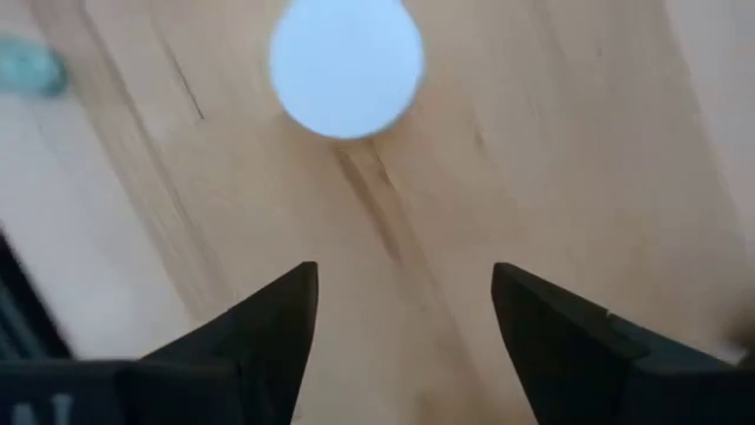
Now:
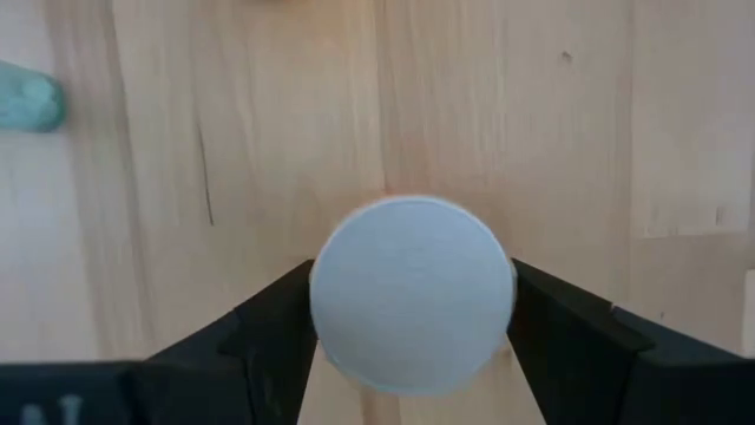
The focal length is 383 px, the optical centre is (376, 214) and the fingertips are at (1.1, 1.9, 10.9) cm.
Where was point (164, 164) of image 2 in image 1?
[151, 84]
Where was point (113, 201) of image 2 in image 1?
[125, 129]
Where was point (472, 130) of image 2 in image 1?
out of view
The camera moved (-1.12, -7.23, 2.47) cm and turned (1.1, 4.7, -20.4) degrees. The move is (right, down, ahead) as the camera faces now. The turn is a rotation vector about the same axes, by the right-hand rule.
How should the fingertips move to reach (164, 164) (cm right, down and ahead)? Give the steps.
Same point in image 1: (151, 84)
Lens distortion: small
Without the rotation = (151, 84) rotated by (-1.1, -4.7, 20.4) degrees = (171, 8)
Disparity in y = 8 - 164 = -156 px
Pixels from centre = 8 - 214 = -206 px
Depth = (focal length · move down - pixels from centre · move ahead) / disparity = (383 · (-7.23) - (-206) · 2.47) / (-156) = (-2769.09 - (-508.82)) / (-156) = -2260.27 / (-156) = 14.5 cm
Right of the camera = (x - centre x) · depth / focal length = (164 - 376) · 14.5 / 383 = -8.0 cm
Down from the camera = (y - centre y) · depth / focal length = (164 - 214) · 14.5 / 383 = -1.9 cm
From the fingertips = (right, down, depth) - fingertips = (-8.0, -1.9, 14.5) - (1.1, 1.9, 10.9) = (-9.1, -3.8, 3.6) cm
Would the fingertips close on that exact spot? no
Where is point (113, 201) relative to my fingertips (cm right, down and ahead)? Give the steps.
Same point in image 1: (125, 129)
Lens distortion: small
Without the rotation = (125, 129) rotated by (-1.1, -4.7, 20.4) degrees = (128, 40)
Disparity in y = 40 - 201 = -161 px
Pixels from centre = 40 - 214 = -174 px
Depth = (focal length · move down - pixels from centre · move ahead) / disparity = (383 · (-7.23) - (-174) · 2.47) / (-161) = (-2769.09 - (-429.78)) / (-161) = -2339.31 / (-161) = 14.5 cm
Right of the camera = (x - centre x) · depth / focal length = (113 - 376) · 14.5 / 383 = -10.0 cm
Down from the camera = (y - centre y) · depth / focal length = (201 - 214) · 14.5 / 383 = -0.5 cm
From the fingertips = (right, down, depth) - fingertips = (-10.0, -0.5, 14.5) - (1.1, 1.9, 10.9) = (-11.1, -2.4, 3.6) cm
Would the fingertips close on that exact spot? no
